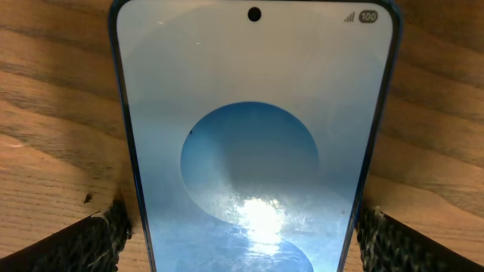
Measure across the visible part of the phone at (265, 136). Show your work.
Real size ≈ 7.5 cm
Opposite edges: (127, 136), (375, 136)
Apparent size = 375 - 127 = 248 px
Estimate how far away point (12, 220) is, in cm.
9.6
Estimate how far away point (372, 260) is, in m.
0.089
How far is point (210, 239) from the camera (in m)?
0.089
